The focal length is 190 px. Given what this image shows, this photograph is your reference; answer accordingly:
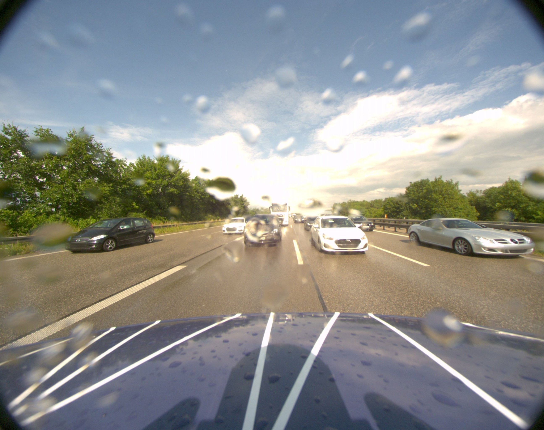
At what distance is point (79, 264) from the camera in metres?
6.90

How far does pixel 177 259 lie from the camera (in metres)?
7.48

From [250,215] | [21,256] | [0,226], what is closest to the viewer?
[21,256]

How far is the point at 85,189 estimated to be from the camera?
14802 mm

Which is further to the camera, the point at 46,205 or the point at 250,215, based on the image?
the point at 250,215

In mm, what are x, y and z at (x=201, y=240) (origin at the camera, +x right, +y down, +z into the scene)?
(-4998, 1626, 13313)

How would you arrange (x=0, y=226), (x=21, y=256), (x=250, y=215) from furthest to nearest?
(x=250, y=215)
(x=0, y=226)
(x=21, y=256)

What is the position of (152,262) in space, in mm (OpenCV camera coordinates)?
(-4485, 1677, 7124)

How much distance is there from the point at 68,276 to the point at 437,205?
59.4 meters

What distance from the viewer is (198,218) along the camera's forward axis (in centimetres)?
3385

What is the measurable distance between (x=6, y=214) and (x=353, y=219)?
25.9 m

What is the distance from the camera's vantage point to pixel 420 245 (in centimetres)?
934

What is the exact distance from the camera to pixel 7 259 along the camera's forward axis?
8.31m

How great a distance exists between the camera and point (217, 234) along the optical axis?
56.9ft

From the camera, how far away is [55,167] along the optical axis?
14.7m

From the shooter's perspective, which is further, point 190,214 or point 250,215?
point 250,215

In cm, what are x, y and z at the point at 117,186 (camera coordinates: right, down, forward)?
(-1547, -307, 1899)

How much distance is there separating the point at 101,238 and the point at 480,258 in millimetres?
15031

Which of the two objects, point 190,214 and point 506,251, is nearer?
point 506,251

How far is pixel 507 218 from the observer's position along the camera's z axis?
29.3m

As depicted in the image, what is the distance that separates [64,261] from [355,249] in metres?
11.1

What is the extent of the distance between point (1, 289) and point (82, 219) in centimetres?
1372

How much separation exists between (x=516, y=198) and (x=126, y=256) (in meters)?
46.9
